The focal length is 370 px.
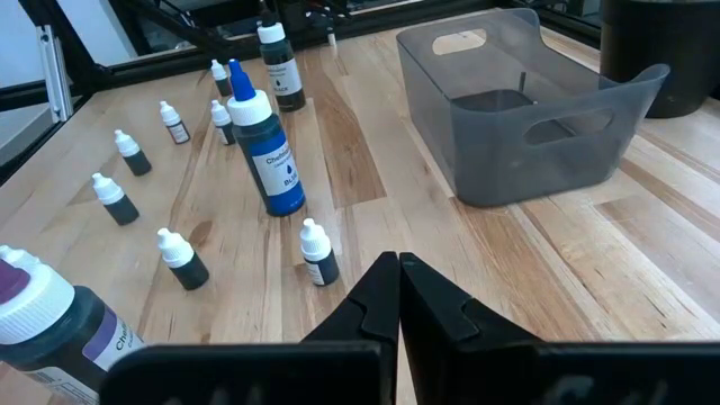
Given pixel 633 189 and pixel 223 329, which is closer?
pixel 223 329

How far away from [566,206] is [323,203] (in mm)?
182

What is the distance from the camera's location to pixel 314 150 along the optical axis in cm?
36.7

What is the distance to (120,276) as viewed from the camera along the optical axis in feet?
0.88

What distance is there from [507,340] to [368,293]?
0.095 feet

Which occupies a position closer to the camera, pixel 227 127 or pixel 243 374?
pixel 243 374

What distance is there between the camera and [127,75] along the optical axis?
2.029ft

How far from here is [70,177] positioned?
15.61 inches

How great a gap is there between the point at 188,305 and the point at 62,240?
0.545ft

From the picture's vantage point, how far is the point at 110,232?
310 mm

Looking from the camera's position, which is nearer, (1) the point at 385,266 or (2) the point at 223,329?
(1) the point at 385,266

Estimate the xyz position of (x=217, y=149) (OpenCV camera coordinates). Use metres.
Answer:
(-0.163, -0.060, 0.398)

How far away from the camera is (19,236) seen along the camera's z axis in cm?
32.4

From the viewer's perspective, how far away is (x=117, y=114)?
0.52 m

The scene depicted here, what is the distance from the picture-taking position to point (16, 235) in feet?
1.07

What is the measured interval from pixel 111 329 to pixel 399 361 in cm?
13.3

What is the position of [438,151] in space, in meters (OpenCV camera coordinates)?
(0.060, -0.044, 0.306)
